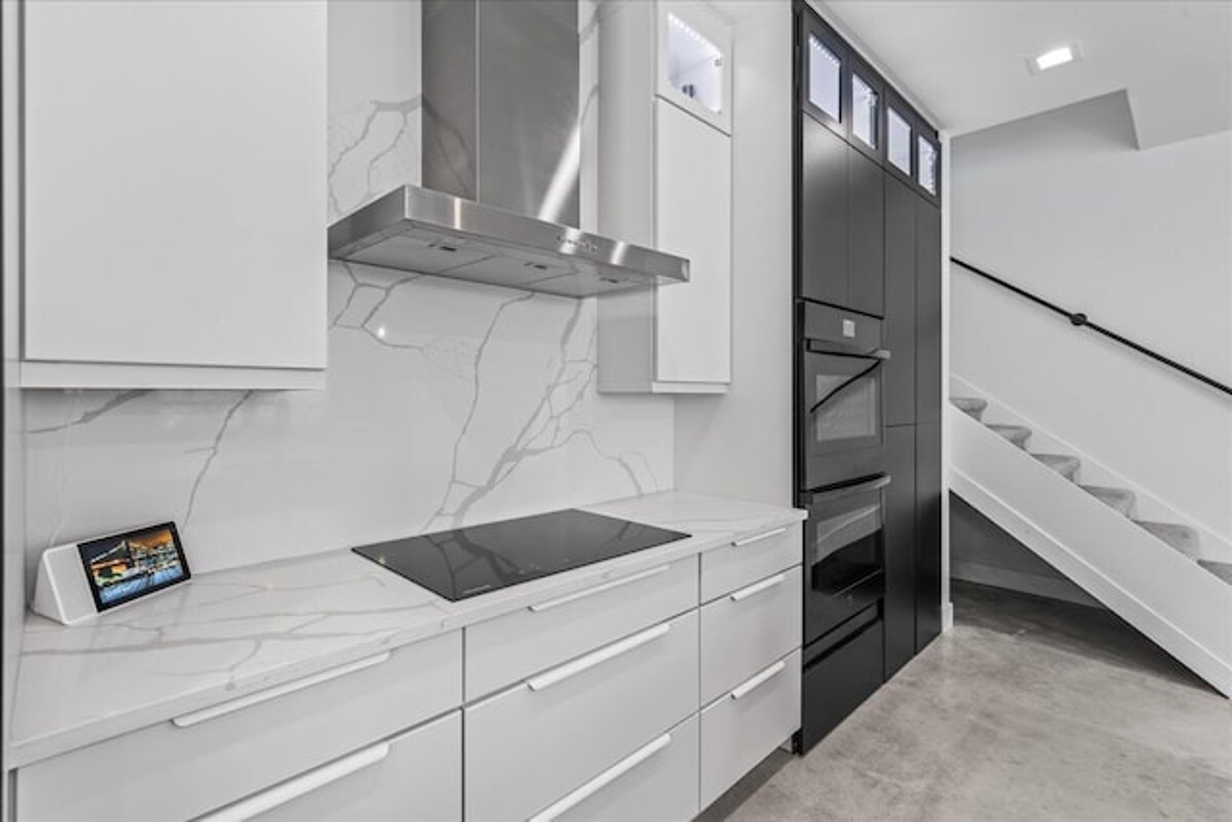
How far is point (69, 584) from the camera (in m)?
1.09
